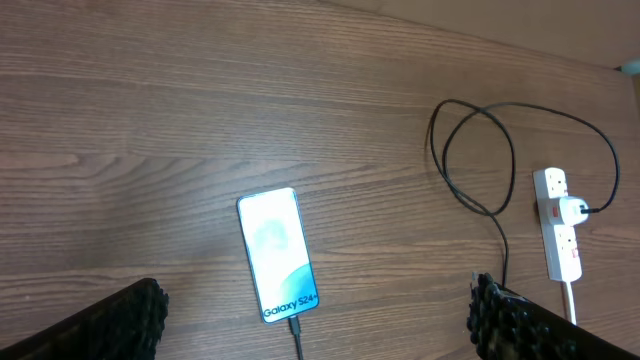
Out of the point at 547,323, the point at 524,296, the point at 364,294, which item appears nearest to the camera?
the point at 547,323

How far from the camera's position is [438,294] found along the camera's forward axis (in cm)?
50.0

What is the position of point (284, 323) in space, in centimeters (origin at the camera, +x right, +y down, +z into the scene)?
(-4.6, 18.0, 40.8)

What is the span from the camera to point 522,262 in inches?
22.74

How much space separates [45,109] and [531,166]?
759 mm

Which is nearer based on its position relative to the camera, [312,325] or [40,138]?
[40,138]

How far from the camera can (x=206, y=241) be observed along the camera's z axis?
15.30 inches

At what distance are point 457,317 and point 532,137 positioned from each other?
386 mm

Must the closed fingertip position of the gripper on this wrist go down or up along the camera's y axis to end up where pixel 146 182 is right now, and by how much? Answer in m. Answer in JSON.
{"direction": "up", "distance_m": 0.032}

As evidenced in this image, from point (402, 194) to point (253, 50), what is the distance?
30.2 cm

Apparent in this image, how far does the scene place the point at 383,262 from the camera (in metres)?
0.473

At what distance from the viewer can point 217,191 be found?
0.402 m

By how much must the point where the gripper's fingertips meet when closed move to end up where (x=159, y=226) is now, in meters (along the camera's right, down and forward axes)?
(-0.185, 0.019, 0.277)

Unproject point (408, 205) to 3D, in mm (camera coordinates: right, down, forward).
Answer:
(135, 38, 504)

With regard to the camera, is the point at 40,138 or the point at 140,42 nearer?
the point at 40,138

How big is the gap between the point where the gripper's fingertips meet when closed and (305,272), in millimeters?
334

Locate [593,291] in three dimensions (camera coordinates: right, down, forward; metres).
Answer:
(0.540, 0.220, 0.638)

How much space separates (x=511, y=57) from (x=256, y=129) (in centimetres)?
55.0

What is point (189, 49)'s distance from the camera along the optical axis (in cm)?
41.5

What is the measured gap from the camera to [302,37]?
1.571ft

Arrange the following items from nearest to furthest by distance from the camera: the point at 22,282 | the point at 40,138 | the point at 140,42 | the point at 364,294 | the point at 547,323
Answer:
the point at 547,323 → the point at 22,282 → the point at 40,138 → the point at 140,42 → the point at 364,294

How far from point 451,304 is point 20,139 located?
0.595 m

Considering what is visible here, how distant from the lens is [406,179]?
51.0 cm

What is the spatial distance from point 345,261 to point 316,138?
0.177 metres

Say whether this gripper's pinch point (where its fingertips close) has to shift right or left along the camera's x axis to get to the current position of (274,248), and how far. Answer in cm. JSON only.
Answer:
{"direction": "left", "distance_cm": 5.7}

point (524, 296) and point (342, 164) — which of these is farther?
point (524, 296)

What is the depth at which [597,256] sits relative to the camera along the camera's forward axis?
2.158ft
